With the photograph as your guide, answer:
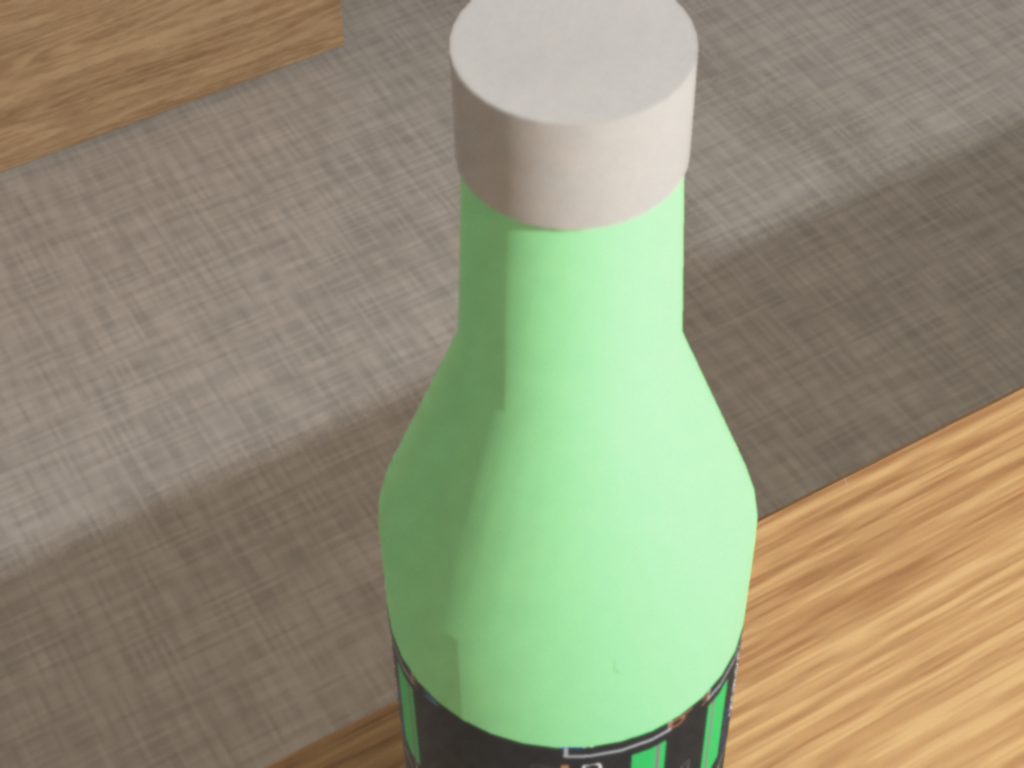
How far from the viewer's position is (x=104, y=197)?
1434mm

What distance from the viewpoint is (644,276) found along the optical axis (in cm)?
24.0

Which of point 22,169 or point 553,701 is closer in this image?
point 553,701

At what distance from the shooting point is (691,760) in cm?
31.3

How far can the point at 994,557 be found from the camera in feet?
1.498

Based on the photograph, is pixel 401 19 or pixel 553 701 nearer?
pixel 553 701

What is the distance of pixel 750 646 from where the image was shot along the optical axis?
0.441 m

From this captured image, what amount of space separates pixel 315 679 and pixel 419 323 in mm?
302

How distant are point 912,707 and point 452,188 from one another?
103.9 cm

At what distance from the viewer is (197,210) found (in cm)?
142.3

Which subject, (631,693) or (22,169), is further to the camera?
(22,169)

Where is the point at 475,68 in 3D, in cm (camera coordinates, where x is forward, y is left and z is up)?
(22.3, 0.4, 3.8)

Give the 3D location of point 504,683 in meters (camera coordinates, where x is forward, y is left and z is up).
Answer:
(0.283, 0.001, -0.045)

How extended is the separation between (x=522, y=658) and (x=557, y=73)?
3.74 inches

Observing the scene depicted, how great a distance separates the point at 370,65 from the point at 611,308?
132.2cm

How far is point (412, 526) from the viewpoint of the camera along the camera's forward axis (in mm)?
281

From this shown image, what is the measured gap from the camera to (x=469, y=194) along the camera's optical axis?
0.776 ft
